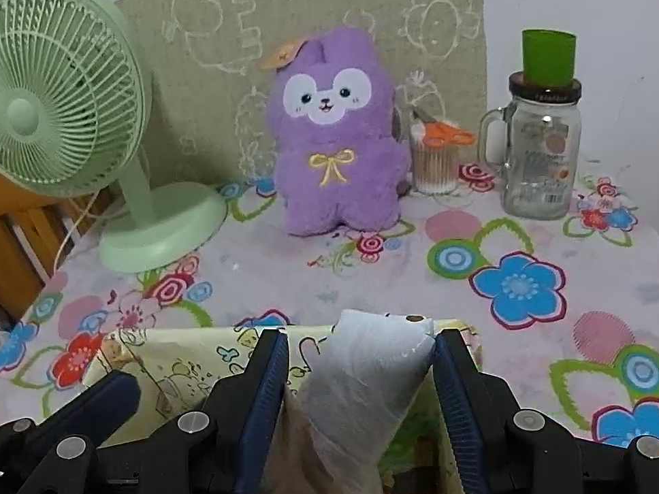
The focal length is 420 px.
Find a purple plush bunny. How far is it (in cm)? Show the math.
Pixel: (342, 167)
Endpoints: (276, 140), (391, 125)
Apparent size = √((391 − 276)² + (140 − 125)²) = 116 px
True size ≈ 11.8 cm
Distance from the camera = focal length × true size ÷ apparent size = 420 × 11.8 ÷ 116 = 42.7 cm
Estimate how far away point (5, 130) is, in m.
0.263
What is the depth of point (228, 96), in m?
0.489
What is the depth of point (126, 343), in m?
0.203
